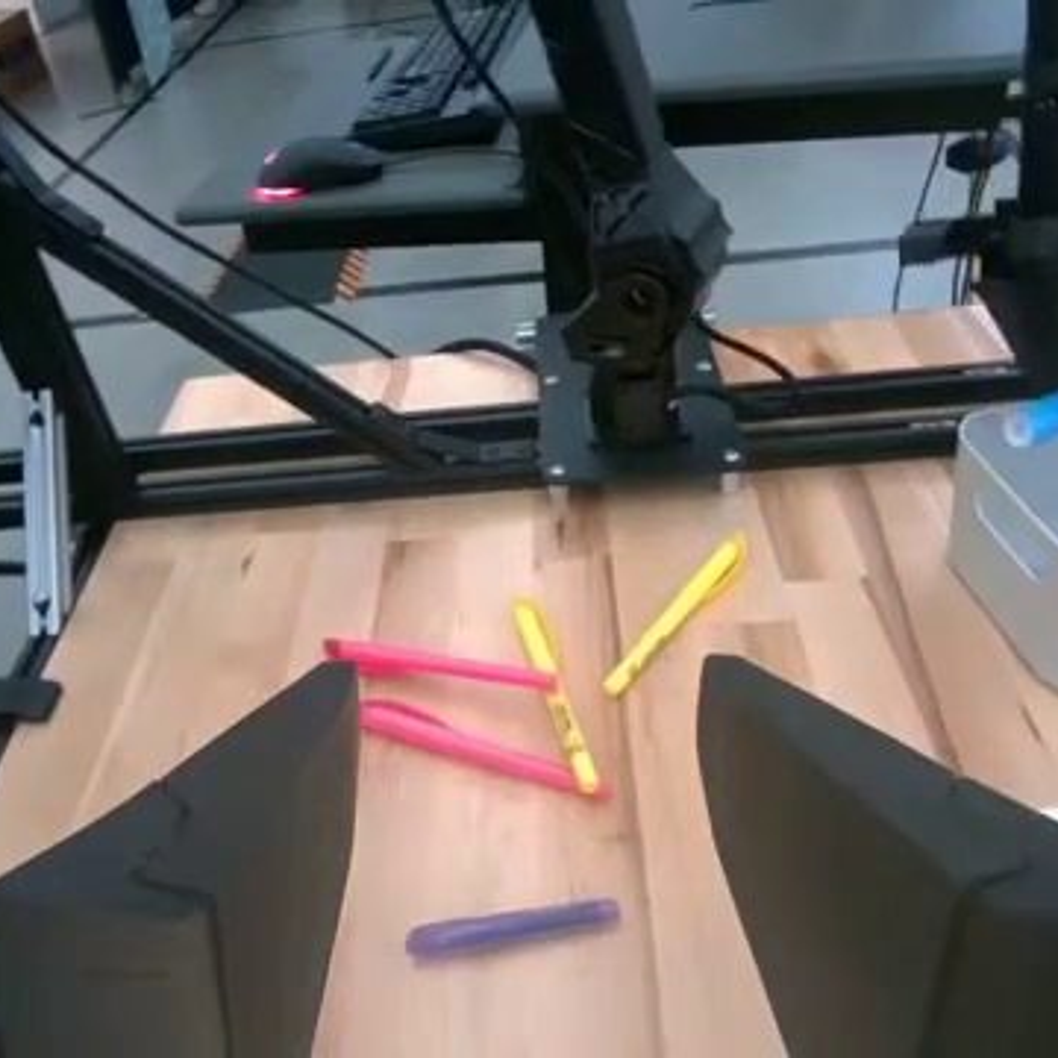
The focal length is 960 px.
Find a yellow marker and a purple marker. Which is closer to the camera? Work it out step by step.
Yellow marker: at (718, 574), depth ≈ 53.3 cm
Purple marker: at (495, 930), depth ≈ 39.5 cm
Depths: 39.5 < 53.3
Closer: purple marker
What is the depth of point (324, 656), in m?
0.538
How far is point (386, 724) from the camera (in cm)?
48.3
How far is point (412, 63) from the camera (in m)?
1.106
